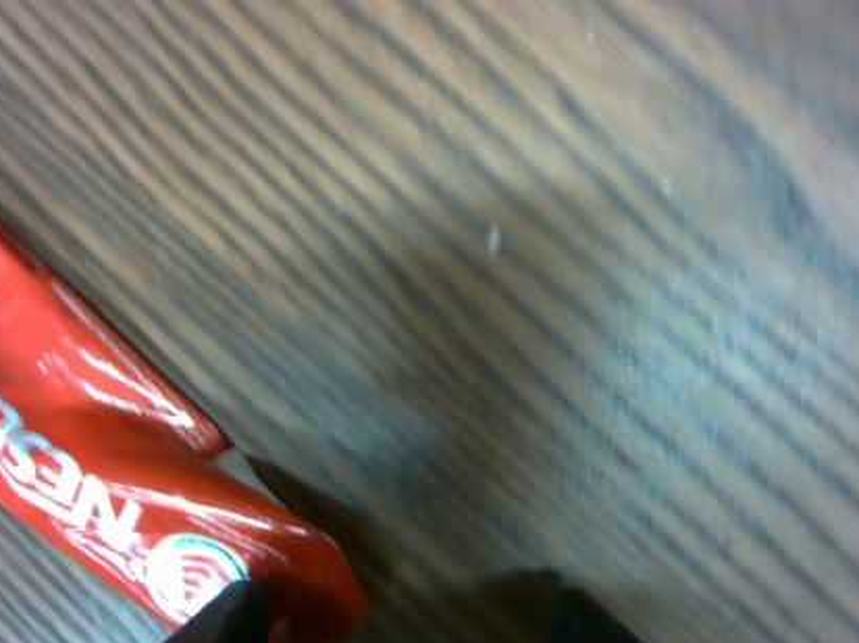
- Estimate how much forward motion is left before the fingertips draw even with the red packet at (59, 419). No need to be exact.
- Roughly 0.02 m
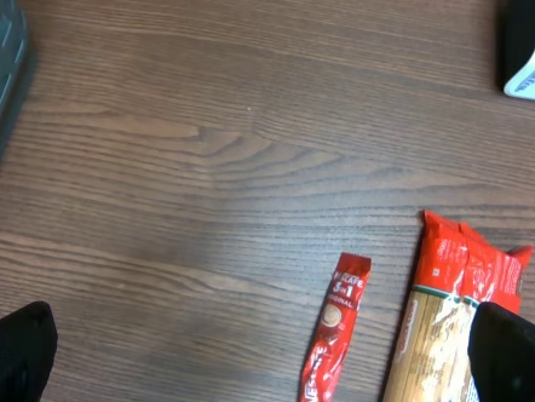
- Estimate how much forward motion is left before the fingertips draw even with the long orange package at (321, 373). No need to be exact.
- Roughly 0.14 m
